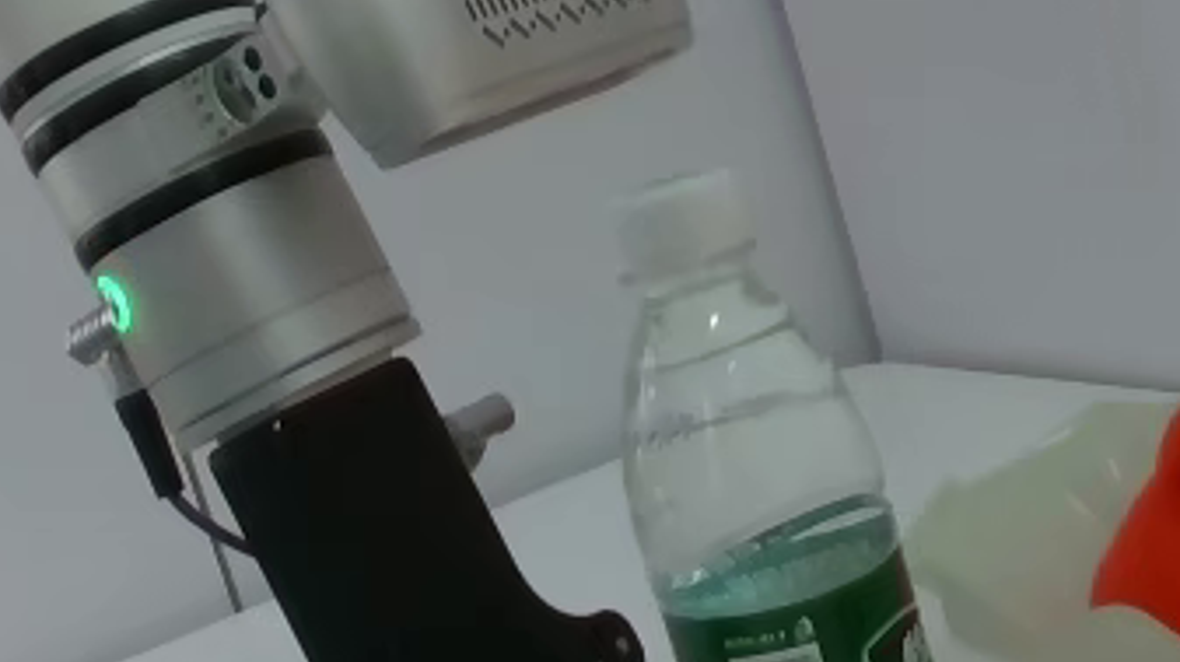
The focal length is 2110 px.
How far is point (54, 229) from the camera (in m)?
0.90
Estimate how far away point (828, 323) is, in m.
1.07
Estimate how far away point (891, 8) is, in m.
0.95
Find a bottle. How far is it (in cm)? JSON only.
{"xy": [754, 474], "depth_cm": 47.9}
